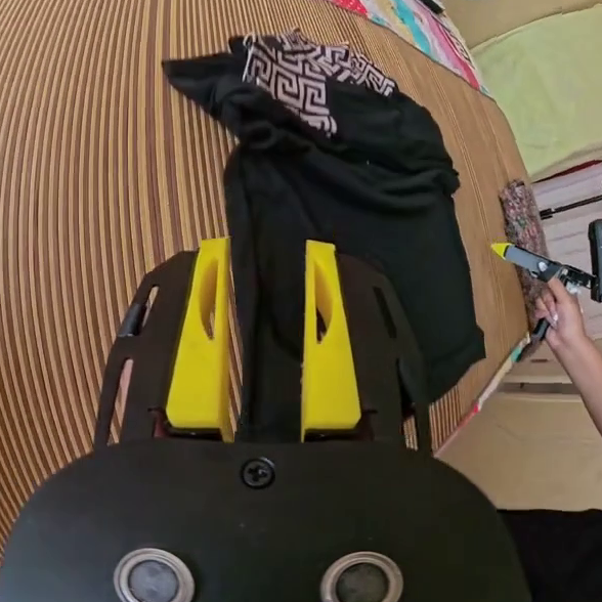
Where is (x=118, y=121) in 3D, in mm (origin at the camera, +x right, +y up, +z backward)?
(-154, 146, -179)

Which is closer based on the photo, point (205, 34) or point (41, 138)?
point (41, 138)

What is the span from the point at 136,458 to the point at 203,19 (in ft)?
1.314

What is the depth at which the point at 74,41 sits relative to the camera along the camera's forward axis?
14.1 cm

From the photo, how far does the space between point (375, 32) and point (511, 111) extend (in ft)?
5.512

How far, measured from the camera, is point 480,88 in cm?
76.5

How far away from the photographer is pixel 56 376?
15.9cm

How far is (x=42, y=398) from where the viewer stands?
152 mm

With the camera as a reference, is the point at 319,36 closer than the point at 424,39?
Yes

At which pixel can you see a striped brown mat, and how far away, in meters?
[33,158], 0.142 meters

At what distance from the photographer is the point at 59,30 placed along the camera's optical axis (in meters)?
0.129

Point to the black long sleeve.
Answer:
(350, 178)

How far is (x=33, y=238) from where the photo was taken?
14.8 cm

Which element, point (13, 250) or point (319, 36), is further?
point (319, 36)

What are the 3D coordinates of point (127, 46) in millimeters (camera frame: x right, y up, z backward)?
(-168, 242, -173)

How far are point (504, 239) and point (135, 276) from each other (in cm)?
80.7

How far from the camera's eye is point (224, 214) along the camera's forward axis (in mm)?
235

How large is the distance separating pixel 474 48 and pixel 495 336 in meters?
2.071

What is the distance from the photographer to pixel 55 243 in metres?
0.158
